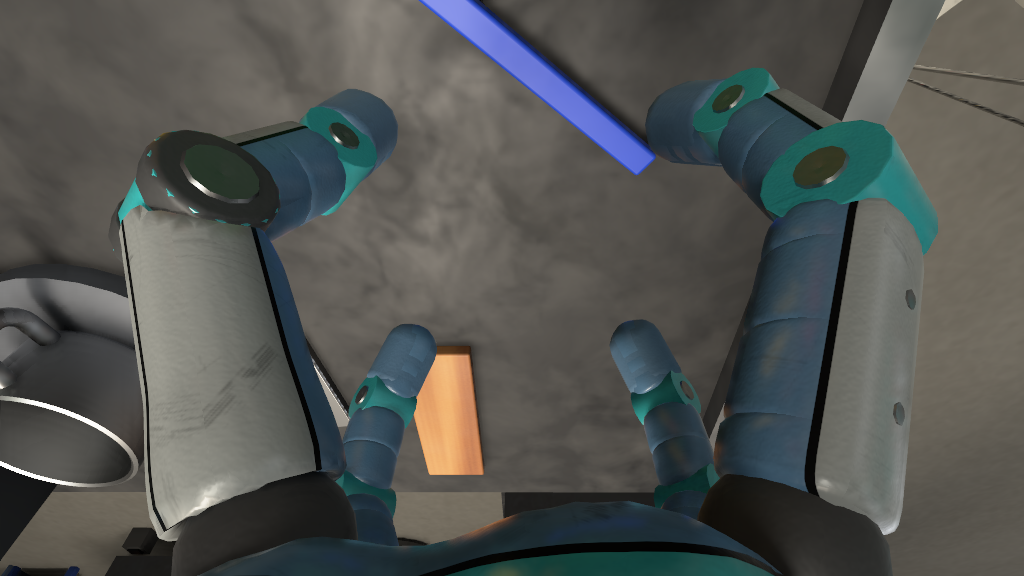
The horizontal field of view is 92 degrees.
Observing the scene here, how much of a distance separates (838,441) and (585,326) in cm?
28.9

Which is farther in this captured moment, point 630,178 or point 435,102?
point 630,178

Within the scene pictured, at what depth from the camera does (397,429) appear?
13.0 cm

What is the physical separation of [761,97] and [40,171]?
13.60 inches

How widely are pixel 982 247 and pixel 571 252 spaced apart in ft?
5.688

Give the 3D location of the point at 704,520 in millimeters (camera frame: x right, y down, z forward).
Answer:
(19, 22, 48)

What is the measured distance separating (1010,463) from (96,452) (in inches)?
123.25

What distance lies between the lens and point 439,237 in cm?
28.6

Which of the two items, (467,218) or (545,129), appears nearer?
(545,129)

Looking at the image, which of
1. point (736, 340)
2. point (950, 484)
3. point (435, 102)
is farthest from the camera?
point (950, 484)

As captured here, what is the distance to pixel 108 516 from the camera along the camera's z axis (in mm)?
2607

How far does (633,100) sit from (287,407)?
0.225 meters

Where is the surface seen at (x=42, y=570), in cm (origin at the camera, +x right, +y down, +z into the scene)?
(-296.8, 178.6, 311.3)

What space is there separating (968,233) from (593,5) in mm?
1717

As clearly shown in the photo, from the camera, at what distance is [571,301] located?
1.040ft

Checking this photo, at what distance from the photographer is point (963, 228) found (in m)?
1.375

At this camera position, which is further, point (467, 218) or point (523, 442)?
point (523, 442)

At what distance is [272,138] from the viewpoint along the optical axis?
2.82 inches

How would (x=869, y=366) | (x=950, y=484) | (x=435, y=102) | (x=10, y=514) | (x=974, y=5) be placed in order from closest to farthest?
(x=869, y=366) < (x=435, y=102) < (x=10, y=514) < (x=974, y=5) < (x=950, y=484)

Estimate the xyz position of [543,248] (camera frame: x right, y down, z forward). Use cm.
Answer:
(1.9, -2.3, 29.0)

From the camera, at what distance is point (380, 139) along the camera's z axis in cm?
9.4

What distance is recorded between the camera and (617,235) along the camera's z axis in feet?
0.930

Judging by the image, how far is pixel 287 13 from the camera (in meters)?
0.211
